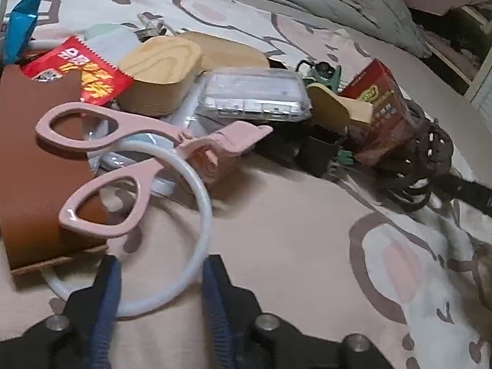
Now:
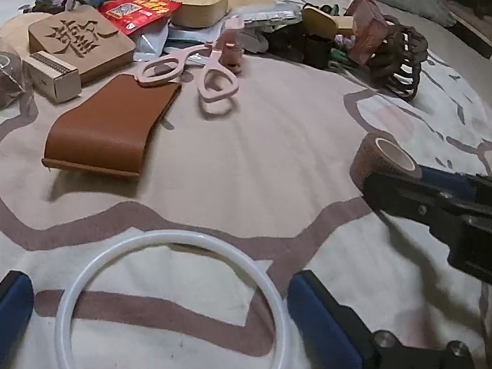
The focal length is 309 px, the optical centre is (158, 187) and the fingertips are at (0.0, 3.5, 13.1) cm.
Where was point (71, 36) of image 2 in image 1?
out of view
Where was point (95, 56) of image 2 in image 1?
out of view
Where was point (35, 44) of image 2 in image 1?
out of view
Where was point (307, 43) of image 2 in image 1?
[308, 142]
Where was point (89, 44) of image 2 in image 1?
out of view
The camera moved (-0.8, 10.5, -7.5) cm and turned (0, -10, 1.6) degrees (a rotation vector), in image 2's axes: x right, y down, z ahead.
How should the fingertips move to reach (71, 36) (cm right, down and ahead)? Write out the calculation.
Match in image 1: out of view, so can't triangulate
Depth by eye ≈ 21.6 cm
Right of the camera ≈ -6.9 cm
Down from the camera ≈ -11.9 cm
From the fingertips = (right, down, depth) - fingertips = (-6.9, -11.9, 21.6) - (0.0, 3.5, 13.1) = (-6.9, -15.4, 8.5) cm
Between the fingers? no
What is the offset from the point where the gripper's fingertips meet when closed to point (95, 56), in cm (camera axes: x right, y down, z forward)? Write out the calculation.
Match in image 1: out of view, so can't triangulate
Depth by eye ≈ 21.2 cm
Right of the camera ≈ -4.7 cm
Down from the camera ≈ -9.8 cm
From the fingertips = (right, down, depth) - fingertips = (-4.7, -9.8, 21.2) - (0.0, 3.5, 13.1) = (-4.7, -13.3, 8.1) cm
Between the fingers? no
